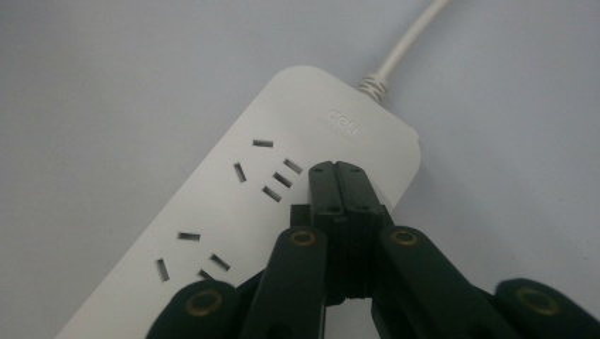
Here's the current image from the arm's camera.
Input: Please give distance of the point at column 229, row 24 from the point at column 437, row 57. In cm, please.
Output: 11.3
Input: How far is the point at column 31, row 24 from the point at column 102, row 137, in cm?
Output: 7.9
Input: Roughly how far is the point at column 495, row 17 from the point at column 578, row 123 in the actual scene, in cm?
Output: 7.1
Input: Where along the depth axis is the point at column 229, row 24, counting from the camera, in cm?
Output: 16.6
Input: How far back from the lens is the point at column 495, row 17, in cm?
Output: 17.0
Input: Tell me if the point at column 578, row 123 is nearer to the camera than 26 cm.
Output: Yes
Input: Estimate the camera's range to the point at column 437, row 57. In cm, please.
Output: 16.3
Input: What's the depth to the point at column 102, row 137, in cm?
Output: 14.8
